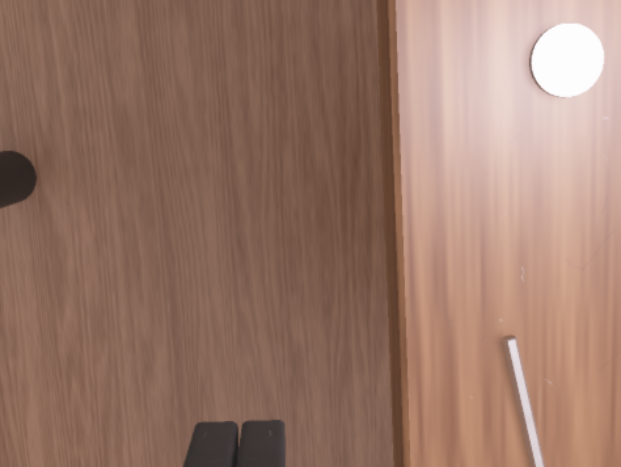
Operator: what is distance of the coin at (x=566, y=59) to the camera
(in millimeters) Use a full sentence.
Robot: The camera depth at the coin at (x=566, y=59) is 192 mm.
Operator: The spot at (x=317, y=68) is how far from the coin at (x=566, y=59)? (in millimeters) Use a full sentence.
Robot: The segment joining the coin at (x=566, y=59) and the spot at (x=317, y=68) has a length of 867 mm.
Operator: camera to the spot at (x=254, y=88) distance pls
(in millimeters) Use a full sentence.
Robot: The spot at (x=254, y=88) sits 1031 mm from the camera.
Operator: how far is it the spot at (x=60, y=458) to the spot at (x=223, y=21)
(in millimeters) Use a full sentence.
Robot: As the crow flies, the spot at (x=60, y=458) to the spot at (x=223, y=21) is 831 mm.
Operator: I need to know which is nearer the camera, the spot at (x=470, y=123) or the spot at (x=60, y=458). Use a full sentence.
Robot: When the spot at (x=470, y=123) and the spot at (x=60, y=458) are compared by distance to the camera, the closer is the spot at (x=470, y=123).
